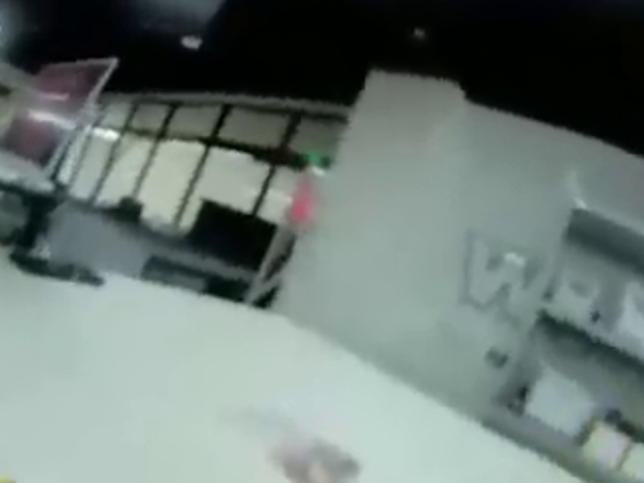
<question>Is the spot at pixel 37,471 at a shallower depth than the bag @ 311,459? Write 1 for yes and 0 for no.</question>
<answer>1</answer>
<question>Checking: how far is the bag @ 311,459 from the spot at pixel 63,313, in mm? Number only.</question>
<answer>341</answer>
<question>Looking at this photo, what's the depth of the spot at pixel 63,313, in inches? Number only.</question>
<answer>17.4</answer>
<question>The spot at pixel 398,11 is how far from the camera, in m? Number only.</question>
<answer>2.632</answer>
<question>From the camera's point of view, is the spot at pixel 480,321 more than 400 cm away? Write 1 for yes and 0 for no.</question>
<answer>0</answer>
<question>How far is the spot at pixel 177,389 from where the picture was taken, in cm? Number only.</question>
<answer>39.3</answer>
